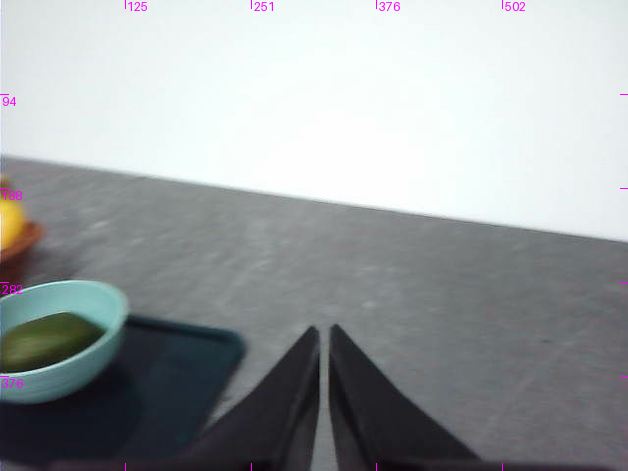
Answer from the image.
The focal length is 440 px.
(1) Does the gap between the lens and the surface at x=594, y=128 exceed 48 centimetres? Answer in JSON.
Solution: {"value": true}
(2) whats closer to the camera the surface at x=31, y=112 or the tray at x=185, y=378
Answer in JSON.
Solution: {"value": "tray at x=185, y=378"}
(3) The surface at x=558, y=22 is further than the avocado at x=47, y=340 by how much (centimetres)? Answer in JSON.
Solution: {"value_cm": 22.3}
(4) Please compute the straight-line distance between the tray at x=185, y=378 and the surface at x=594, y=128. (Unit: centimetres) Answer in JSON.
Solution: {"value_cm": 61.2}
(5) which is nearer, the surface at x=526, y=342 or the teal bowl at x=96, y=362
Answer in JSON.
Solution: {"value": "teal bowl at x=96, y=362"}
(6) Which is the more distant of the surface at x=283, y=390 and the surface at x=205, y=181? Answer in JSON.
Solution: {"value": "surface at x=205, y=181"}
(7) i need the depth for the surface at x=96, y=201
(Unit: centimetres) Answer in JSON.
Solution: {"value_cm": 71.1}
